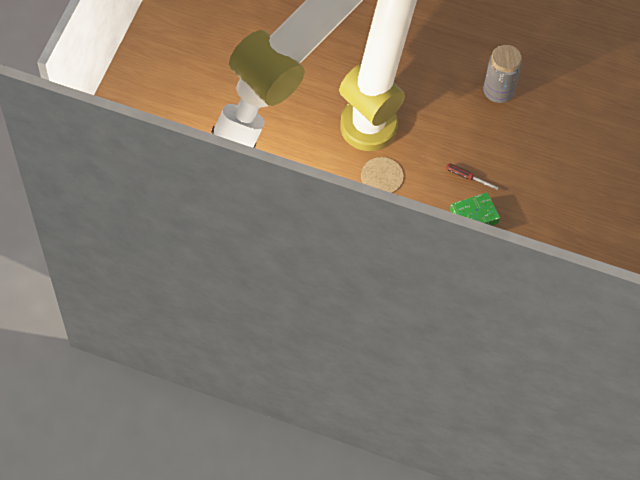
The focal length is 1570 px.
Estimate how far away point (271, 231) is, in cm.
326.7
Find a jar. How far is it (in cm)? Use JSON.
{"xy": [502, 73], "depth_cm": 362.3}
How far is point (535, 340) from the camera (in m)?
3.269
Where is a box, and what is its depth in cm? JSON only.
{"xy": [477, 209], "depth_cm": 356.9}
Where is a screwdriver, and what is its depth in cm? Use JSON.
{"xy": [466, 174], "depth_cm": 362.3}
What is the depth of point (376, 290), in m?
3.331
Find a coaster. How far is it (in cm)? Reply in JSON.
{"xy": [382, 174], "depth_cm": 363.3}
